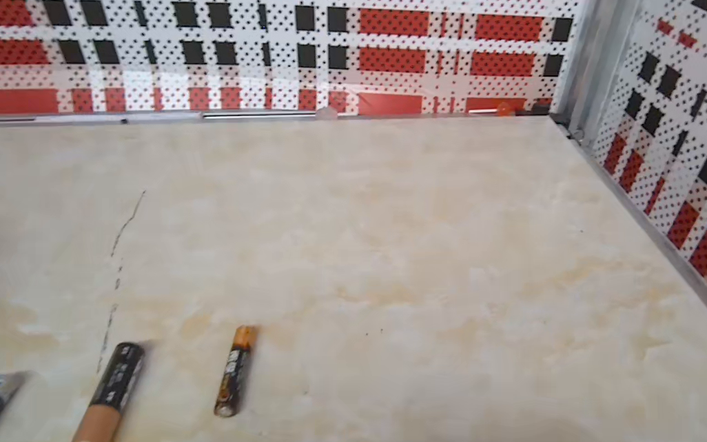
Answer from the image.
Can you measure the surface at <657, 9> to the surface at <552, 306>?
[a] 0.206 m [b] 0.297 m [c] 0.428 m
Answer: b
Can you measure the surface at <354, 293> to the surface at <291, 226>?
[a] 0.042 m [b] 0.075 m [c] 0.024 m
Answer: b
Can you measure the surface at <511, 267> to the surface at <67, 69>?
[a] 0.457 m [b] 0.294 m
Answer: a
For this photo, is the surface at <657, 9> or the surface at <354, 293> closer to the camera?
[a] the surface at <657, 9> [b] the surface at <354, 293>
Answer: b
